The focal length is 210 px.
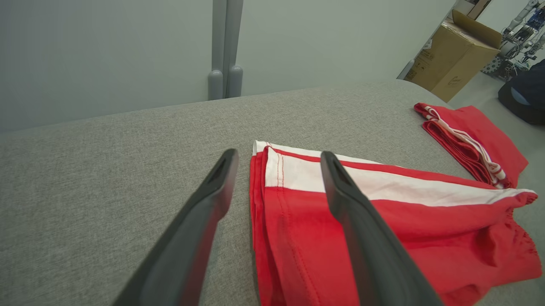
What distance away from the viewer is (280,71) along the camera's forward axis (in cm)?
56.7

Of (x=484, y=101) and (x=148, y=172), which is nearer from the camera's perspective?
(x=148, y=172)

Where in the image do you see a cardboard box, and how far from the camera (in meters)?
(455, 55), 0.772 meters

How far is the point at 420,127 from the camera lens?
1.019 feet

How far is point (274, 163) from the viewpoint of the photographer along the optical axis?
18.3 centimetres

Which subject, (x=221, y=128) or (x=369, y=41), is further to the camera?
(x=369, y=41)

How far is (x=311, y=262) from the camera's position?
0.14 metres

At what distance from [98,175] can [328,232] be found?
0.18m

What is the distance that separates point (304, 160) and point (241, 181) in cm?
6.3

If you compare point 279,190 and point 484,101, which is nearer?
point 279,190

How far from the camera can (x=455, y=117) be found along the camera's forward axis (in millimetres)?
326

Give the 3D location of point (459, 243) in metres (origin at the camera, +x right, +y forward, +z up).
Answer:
(0.160, 0.169, -0.083)

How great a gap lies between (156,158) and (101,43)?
0.30 meters

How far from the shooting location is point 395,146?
26.1cm

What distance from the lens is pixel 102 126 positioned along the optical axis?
187mm

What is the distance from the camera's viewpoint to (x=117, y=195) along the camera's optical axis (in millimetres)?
147

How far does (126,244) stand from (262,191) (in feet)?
0.32

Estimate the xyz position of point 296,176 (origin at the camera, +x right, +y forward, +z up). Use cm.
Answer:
(2.0, 18.0, -2.6)
